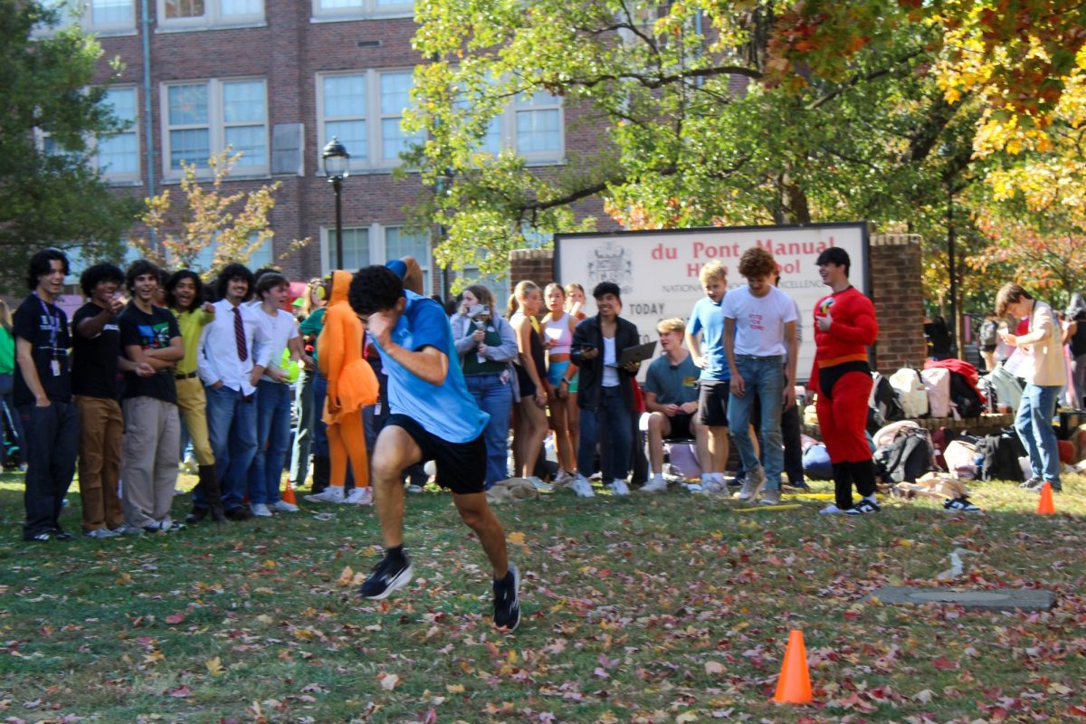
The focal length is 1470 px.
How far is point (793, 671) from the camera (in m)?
6.164
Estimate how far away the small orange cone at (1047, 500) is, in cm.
1203.9
